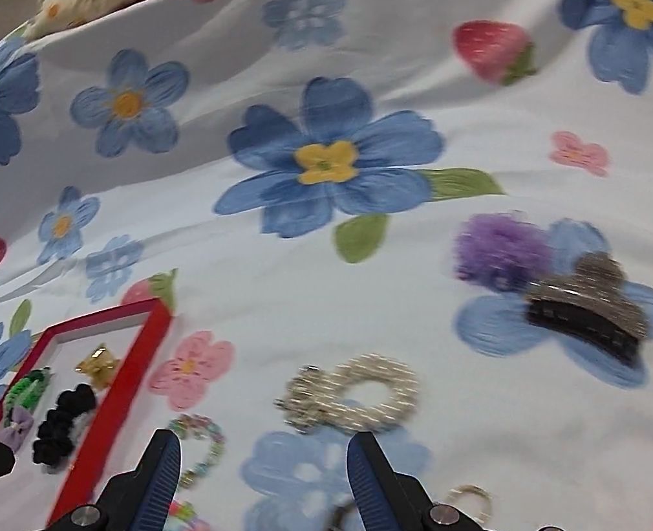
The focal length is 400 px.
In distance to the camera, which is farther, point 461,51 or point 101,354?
point 461,51

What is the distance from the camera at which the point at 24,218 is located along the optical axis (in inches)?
22.30

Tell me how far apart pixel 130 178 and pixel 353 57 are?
0.365 metres

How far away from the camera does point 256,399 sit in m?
0.264

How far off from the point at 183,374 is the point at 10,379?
0.293 meters

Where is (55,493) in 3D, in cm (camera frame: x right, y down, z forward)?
(-22.1, 18.3, 23.2)

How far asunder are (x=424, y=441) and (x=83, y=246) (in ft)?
1.774

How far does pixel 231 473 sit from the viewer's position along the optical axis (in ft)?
0.726

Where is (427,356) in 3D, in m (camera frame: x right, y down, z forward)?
(0.067, 0.057, 0.251)

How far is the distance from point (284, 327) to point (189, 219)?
0.249m

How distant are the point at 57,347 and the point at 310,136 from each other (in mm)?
431

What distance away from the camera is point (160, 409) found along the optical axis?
0.929 ft

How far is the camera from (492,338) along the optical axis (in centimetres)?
24.5

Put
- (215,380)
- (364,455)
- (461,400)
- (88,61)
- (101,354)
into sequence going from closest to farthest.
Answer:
(364,455) → (461,400) → (215,380) → (101,354) → (88,61)

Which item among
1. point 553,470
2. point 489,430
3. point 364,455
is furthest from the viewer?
point 489,430

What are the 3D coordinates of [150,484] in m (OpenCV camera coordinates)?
(-0.041, 0.051, 0.077)

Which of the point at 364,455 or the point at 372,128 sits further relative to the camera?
the point at 372,128

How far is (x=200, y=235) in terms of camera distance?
45.2 cm

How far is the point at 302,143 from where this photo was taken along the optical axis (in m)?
0.510

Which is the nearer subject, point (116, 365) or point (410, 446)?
point (410, 446)

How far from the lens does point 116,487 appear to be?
73mm

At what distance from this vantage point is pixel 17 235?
58.1 cm

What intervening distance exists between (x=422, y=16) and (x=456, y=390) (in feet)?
1.553
